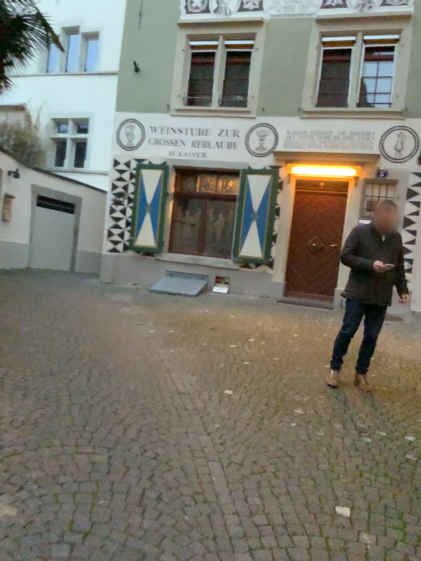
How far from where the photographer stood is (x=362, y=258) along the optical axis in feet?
13.9

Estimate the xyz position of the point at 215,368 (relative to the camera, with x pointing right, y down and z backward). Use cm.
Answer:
(5, 92, -459)

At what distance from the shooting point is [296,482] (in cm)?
261

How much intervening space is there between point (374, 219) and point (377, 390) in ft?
5.20

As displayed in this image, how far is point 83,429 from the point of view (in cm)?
290

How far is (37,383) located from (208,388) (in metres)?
1.39

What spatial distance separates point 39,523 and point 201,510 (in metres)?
0.74

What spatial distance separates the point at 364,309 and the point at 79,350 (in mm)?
2704

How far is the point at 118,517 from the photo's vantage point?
2092 mm

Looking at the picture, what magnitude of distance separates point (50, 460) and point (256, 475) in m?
1.13

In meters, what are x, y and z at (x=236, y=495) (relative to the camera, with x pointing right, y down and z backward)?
(0.14, 1.14, -2.43)

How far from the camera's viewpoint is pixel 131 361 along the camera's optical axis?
450cm

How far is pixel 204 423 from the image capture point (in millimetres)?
3309

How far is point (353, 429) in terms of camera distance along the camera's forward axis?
340 cm

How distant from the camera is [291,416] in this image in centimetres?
354

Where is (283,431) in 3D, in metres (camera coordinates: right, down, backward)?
(0.51, 1.09, -3.26)

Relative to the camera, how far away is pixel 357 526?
7.39 ft
